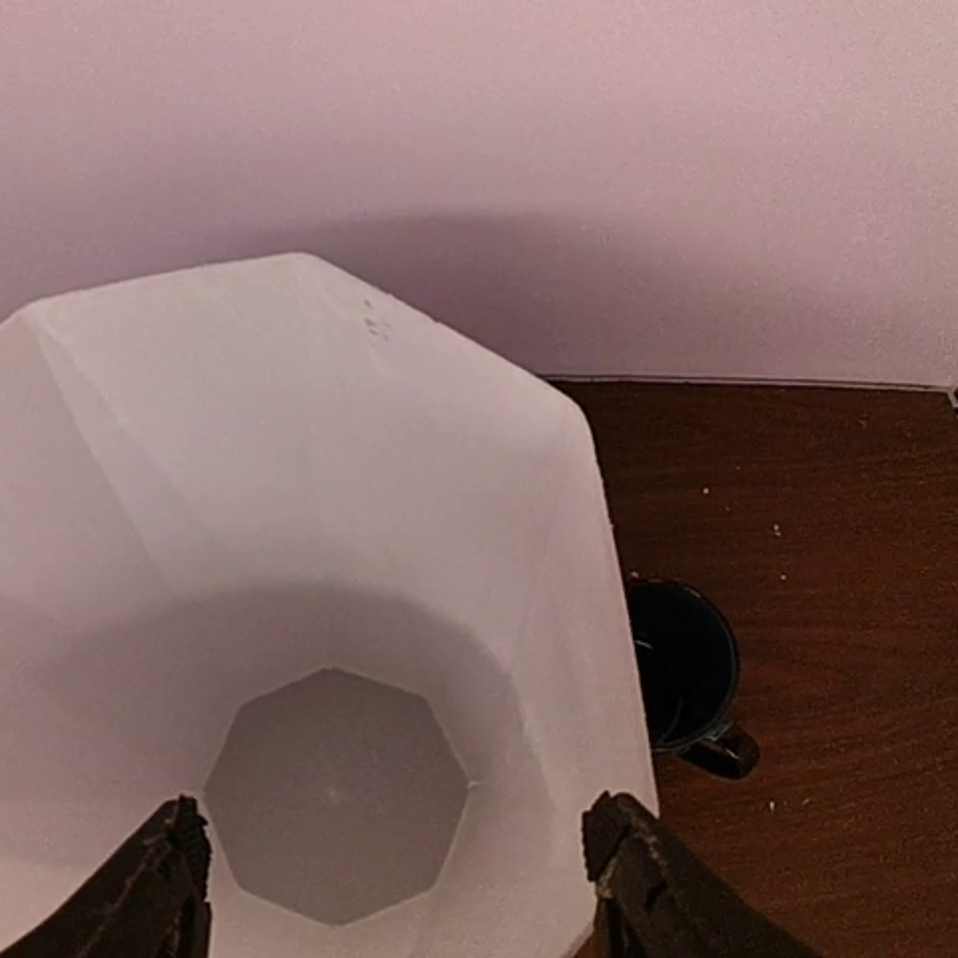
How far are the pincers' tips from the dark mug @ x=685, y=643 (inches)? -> The gap is 11.3 in.
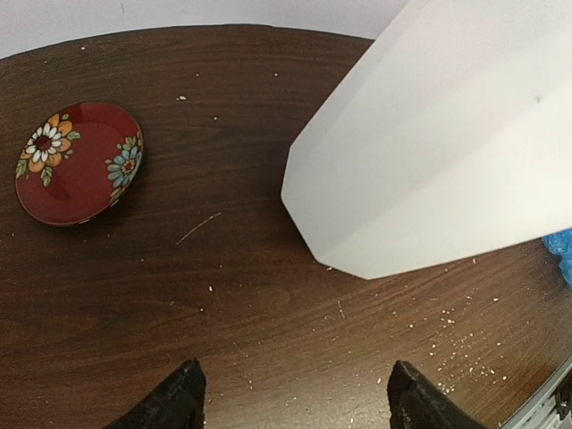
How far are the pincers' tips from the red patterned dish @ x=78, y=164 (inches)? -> The gap is 12.4 in.
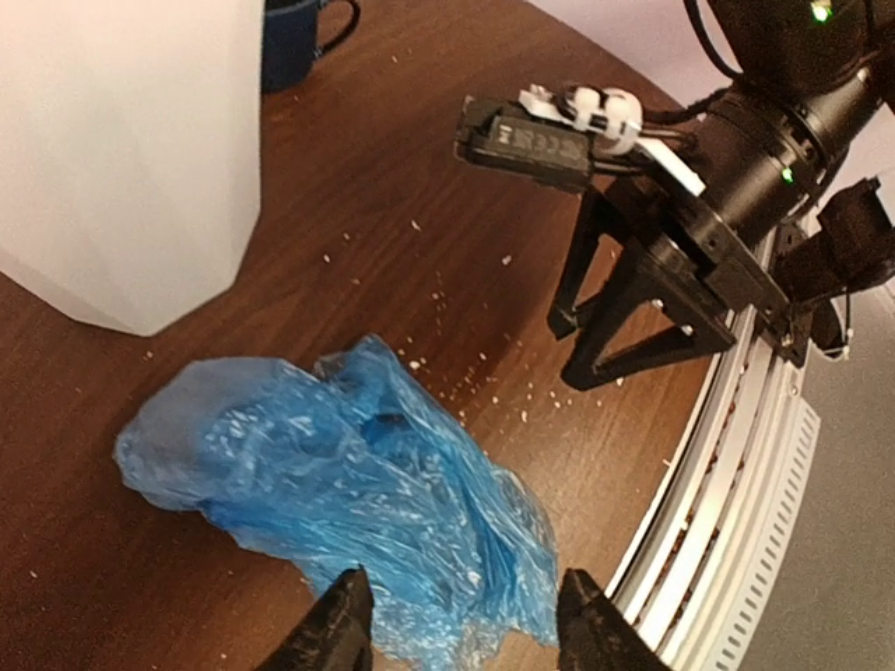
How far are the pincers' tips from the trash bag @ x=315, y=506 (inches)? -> The gap is 3.9 in.
